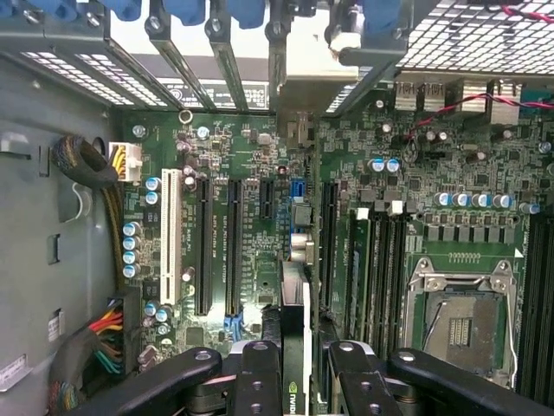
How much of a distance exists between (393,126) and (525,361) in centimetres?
18.8

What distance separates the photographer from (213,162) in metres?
0.224

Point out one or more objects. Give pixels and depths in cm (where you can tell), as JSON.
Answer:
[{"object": "blue plastic clips", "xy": [190, 9]}, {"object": "gpu", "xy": [296, 334], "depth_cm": 12.2}, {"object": "small silver capacitors", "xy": [132, 250], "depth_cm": 22.1}]

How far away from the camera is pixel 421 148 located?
0.225 m

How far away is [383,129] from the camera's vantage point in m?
0.214

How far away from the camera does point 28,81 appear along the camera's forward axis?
0.144m

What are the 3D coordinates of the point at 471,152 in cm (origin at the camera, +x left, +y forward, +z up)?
(-13.0, 22.6, 4.0)

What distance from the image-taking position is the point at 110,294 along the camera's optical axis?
8.77 inches

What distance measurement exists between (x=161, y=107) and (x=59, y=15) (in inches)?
4.12

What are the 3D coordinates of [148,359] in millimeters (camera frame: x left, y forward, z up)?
(85, 226, -98)

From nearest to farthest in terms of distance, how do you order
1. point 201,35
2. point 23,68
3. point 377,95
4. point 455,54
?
1. point 201,35
2. point 23,68
3. point 455,54
4. point 377,95

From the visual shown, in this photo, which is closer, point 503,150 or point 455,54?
point 455,54

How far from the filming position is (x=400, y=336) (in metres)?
0.233

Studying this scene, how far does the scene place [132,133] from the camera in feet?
0.726

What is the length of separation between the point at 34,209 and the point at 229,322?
12.7cm

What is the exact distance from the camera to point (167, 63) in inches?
5.46

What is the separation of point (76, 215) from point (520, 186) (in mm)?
278

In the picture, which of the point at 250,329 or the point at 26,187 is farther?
the point at 250,329
